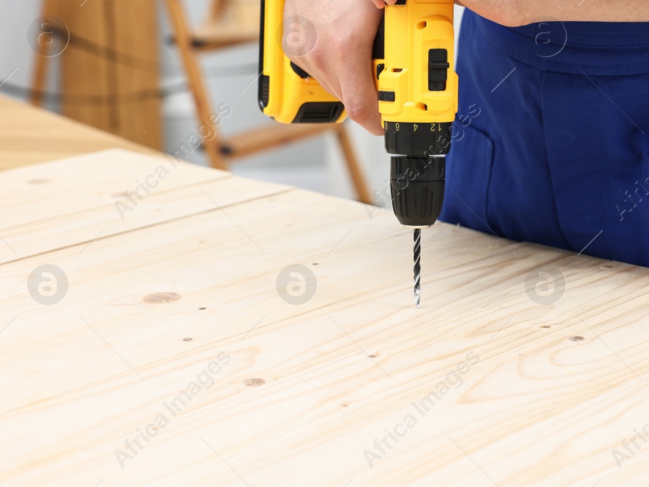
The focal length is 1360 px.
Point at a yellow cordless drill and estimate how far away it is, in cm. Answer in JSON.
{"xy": [396, 89], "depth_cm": 97.3}
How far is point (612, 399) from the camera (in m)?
0.856
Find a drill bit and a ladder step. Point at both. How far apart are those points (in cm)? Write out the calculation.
Drill bit: pixel (418, 268), depth ≈ 100.5 cm
Ladder step: pixel (271, 137), depth ≈ 238.5 cm
Difference in the image plane ≈ 28.6 cm
Depth difference = 238.5 - 100.5 = 138.0 cm
Distance = sqrt(difference in the image plane^2 + depth difference^2) = sqrt(28.6^2 + 138.0^2) = 140.9 cm
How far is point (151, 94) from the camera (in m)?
2.771
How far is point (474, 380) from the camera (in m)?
0.881
